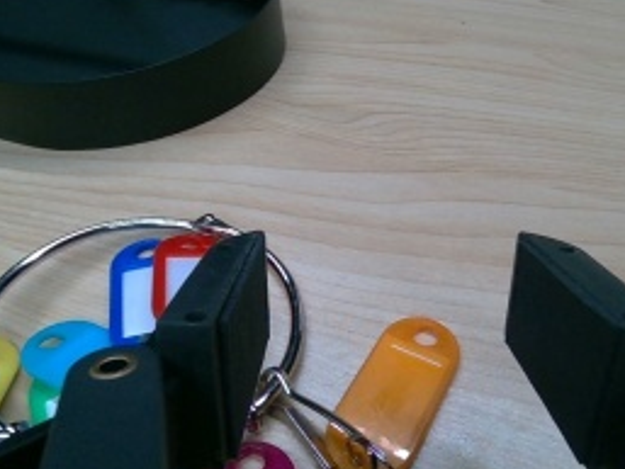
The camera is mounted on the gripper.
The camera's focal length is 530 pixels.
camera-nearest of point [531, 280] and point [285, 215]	point [531, 280]
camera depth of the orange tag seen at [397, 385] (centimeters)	13
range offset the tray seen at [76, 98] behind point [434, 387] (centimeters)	7
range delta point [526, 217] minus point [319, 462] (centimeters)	5
